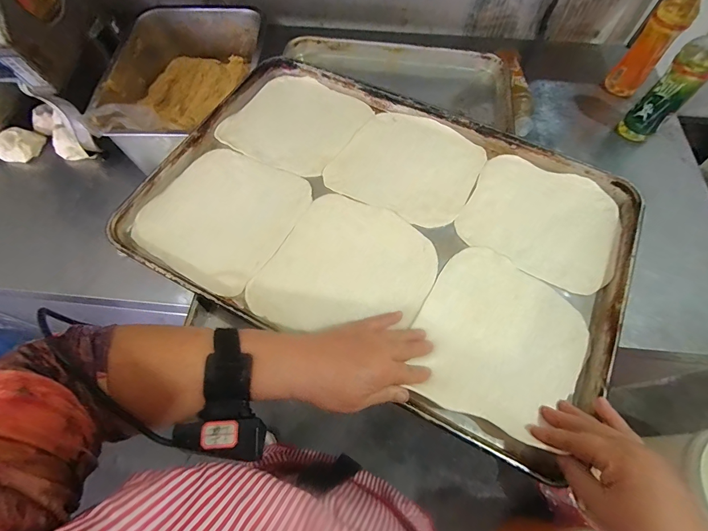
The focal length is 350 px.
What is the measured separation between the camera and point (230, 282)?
0.430m

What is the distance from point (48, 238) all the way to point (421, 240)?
0.799m

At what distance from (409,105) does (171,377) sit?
1.578ft

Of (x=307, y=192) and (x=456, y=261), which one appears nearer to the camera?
(x=456, y=261)

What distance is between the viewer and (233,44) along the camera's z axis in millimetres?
742

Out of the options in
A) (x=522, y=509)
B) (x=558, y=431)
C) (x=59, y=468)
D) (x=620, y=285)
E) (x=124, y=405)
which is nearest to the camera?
(x=59, y=468)

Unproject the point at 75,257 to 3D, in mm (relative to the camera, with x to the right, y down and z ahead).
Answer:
(-630, -19, 790)

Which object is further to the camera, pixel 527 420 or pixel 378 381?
pixel 527 420

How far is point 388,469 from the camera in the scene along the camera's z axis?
1159 millimetres

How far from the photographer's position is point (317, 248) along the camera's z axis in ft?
1.478

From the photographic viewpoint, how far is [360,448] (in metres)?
1.186

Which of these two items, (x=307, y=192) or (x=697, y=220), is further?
(x=697, y=220)

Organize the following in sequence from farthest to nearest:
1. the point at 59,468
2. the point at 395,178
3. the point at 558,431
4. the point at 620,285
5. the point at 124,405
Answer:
1. the point at 395,178
2. the point at 620,285
3. the point at 558,431
4. the point at 124,405
5. the point at 59,468

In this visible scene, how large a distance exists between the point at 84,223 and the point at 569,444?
938 mm

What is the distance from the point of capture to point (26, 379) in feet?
0.772

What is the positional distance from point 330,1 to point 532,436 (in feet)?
3.496

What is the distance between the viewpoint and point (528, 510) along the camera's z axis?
113.0 centimetres

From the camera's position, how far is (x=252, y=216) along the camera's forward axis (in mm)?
471

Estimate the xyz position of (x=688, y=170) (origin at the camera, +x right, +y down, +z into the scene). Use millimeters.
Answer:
(686, -195, 715)

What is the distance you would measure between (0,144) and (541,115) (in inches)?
44.85

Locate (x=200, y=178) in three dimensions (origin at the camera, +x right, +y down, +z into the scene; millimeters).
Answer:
(-216, -124, 493)

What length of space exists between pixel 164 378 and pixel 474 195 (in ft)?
1.393

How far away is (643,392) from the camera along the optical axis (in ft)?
4.227
